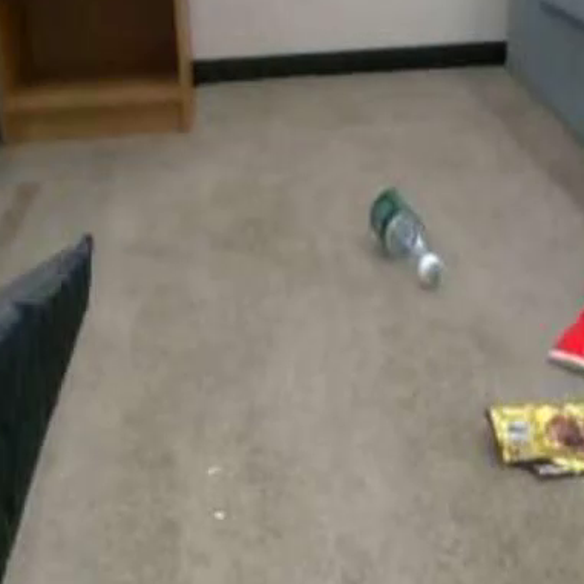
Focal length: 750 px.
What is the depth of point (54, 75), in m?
1.75
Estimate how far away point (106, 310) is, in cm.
103.7
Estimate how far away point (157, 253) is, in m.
1.17
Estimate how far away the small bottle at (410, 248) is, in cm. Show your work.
Actual size ≈ 14.4 cm
Edges: (379, 196), (433, 286)
Size in pixels = √((433 − 379)² + (286 − 196)²) = 105 px
Distance from the camera = focal length × actual size / size in pixels = 750 × 14.4 / 105 = 102.9 cm
